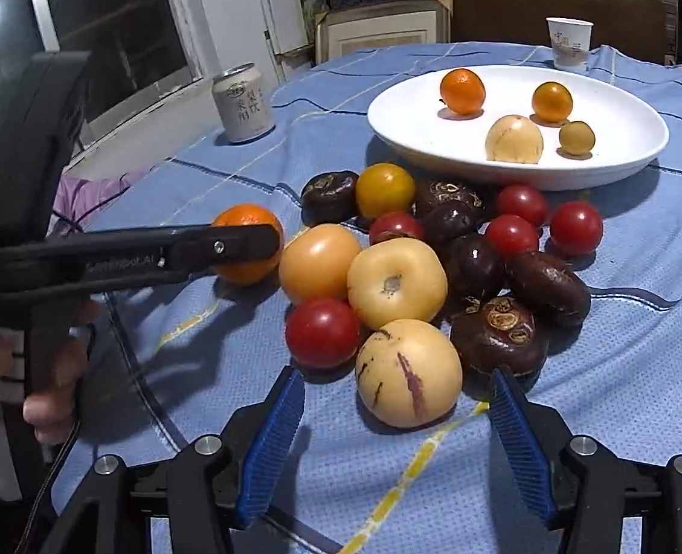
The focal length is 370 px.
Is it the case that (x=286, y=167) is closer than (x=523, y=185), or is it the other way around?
(x=523, y=185)

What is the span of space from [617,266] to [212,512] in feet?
0.668

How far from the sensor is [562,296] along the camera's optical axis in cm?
12.2

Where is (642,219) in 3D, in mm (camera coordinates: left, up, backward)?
(-186, 37, -174)

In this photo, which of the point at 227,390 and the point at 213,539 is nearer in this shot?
the point at 213,539

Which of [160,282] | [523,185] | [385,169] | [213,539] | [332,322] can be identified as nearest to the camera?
[213,539]

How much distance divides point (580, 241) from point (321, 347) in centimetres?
13.5

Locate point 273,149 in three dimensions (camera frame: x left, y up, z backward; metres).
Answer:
(0.075, 0.135, -0.380)

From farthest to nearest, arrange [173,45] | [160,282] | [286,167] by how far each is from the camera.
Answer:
[173,45], [286,167], [160,282]

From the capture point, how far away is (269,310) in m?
0.199

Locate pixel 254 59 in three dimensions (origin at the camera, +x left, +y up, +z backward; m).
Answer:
(0.406, 0.922, -1.376)

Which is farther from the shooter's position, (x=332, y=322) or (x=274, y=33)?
(x=274, y=33)

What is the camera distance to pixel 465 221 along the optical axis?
0.571 ft

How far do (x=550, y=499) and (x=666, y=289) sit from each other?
0.149 m

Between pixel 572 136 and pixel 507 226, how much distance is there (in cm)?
12.7

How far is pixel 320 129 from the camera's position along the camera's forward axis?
0.379 m

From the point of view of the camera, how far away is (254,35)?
1.321 meters

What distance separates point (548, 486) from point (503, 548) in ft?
0.165

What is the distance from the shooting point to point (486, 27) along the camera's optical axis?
42.93 inches

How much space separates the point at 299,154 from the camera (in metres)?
0.328

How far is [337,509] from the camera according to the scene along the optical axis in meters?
0.110

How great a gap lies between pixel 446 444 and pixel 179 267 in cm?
11.6

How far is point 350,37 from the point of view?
4.539 feet
